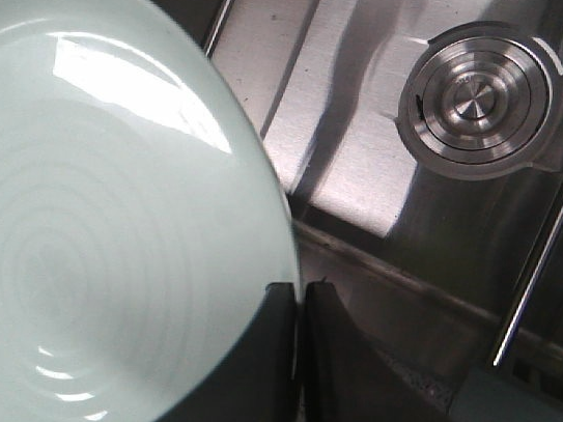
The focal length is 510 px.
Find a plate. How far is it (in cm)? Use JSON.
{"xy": [131, 224], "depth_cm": 14.9}
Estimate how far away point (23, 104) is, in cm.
16.0
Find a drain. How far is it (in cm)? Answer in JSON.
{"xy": [476, 99], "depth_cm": 41.7}
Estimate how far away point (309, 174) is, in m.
0.469
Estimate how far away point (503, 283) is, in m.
0.395
